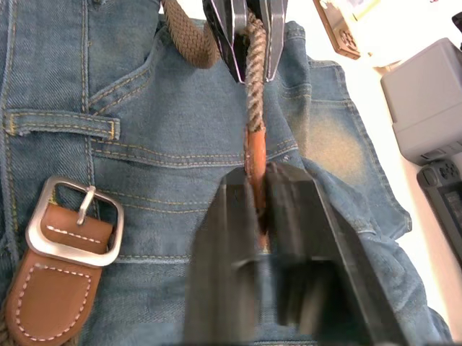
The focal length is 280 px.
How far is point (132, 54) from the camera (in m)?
0.203
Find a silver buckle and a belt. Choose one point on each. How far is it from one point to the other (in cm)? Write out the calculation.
Silver buckle: at (39, 243), depth ≈ 11.2 cm
Belt: at (52, 295), depth ≈ 11.2 cm
Gap in the image plane ≈ 2.1 cm
Depth gap = 11.2 − 11.2 = 0.0 cm
Total distance = √(gap in the image plane² + depth gap²) = √(2.1² + 0.0²) = 2.1 cm
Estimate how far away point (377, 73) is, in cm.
54.9
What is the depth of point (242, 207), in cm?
7.0
